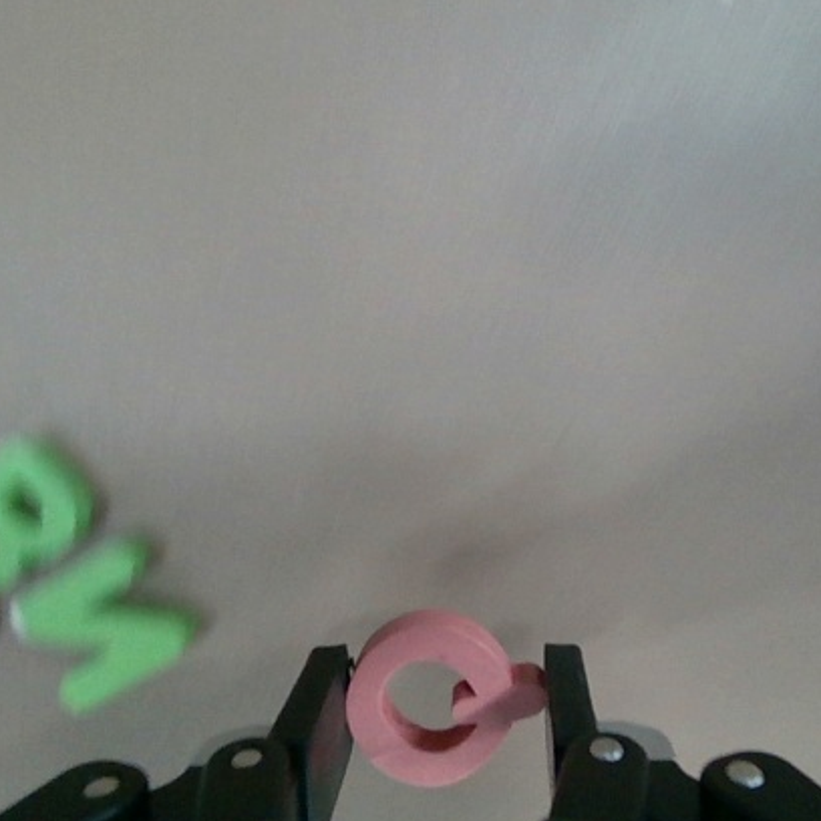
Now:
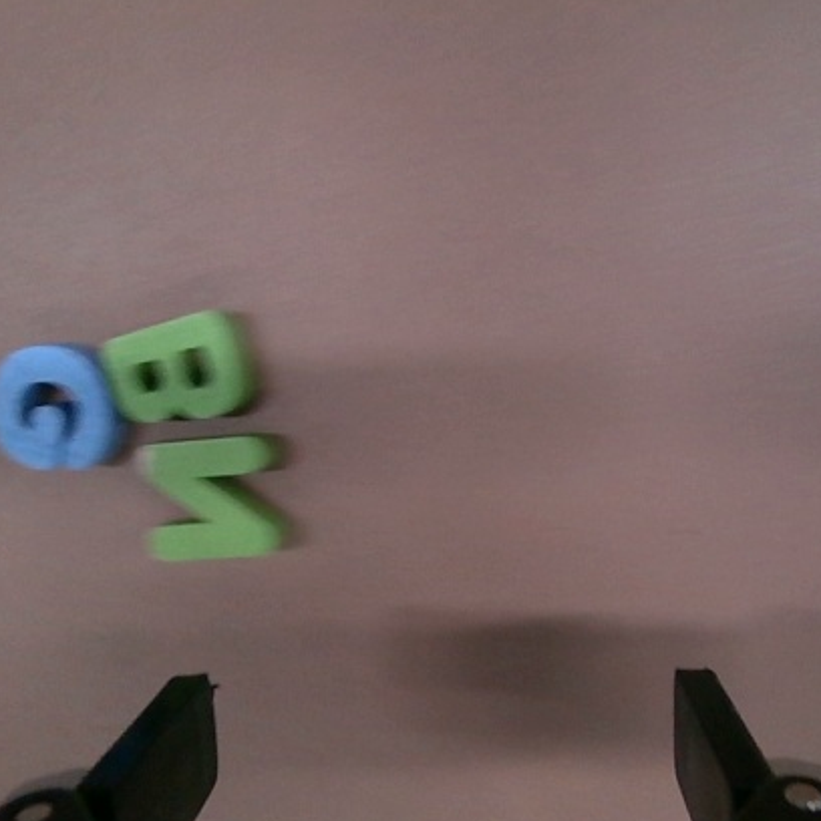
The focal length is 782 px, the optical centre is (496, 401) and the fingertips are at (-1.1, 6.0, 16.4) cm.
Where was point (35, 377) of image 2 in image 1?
out of view
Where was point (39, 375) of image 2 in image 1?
out of view
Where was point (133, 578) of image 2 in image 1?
[68, 747]
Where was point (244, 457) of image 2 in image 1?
[118, 570]
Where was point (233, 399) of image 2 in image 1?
[76, 516]
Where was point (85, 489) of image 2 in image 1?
out of view
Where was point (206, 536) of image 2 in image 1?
[117, 664]
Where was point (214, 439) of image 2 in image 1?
[78, 566]
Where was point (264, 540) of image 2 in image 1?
[176, 637]
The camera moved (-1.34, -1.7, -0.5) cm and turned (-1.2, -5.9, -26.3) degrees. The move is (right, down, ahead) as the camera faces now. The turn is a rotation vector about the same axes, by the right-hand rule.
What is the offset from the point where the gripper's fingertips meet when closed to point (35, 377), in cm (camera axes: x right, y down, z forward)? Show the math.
Same point in image 1: out of view, so can't triangulate
Depth ≈ 18.4 cm
Right of the camera ≈ -11.0 cm
Down from the camera ≈ -0.6 cm
Offset = (right, down, depth) - fingertips = (-11.0, -0.6, 18.4) - (-1.1, 6.0, 16.4) = (-9.9, -6.6, 2.0) cm
Would closing now pinch that exact spot? no
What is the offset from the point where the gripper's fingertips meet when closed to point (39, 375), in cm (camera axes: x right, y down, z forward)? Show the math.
Same point in image 1: out of view, so can't triangulate
Depth ≈ 18.4 cm
Right of the camera = (x - centre x) · depth / focal length = (39 - 496) · 18.4 / 782 = -10.8 cm
Down from the camera = (y - centre y) · depth / focal length = (375 - 401) · 18.4 / 782 = -0.6 cm
Offset = (right, down, depth) - fingertips = (-10.8, -0.6, 18.4) - (-1.1, 6.0, 16.4) = (-9.7, -6.6, 2.0) cm
Would closing now pinch that exact spot? no
